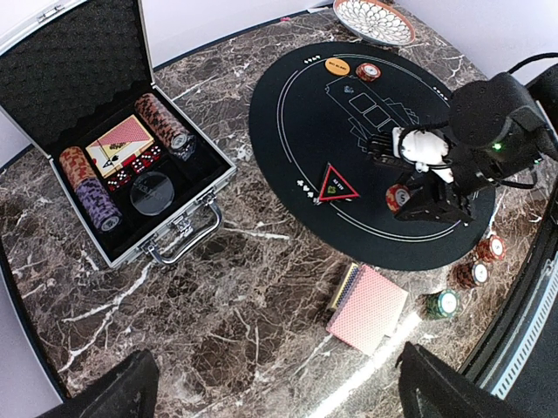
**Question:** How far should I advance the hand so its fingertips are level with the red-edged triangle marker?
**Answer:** 32.7 cm.

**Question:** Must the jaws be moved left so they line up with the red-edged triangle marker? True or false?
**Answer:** False.

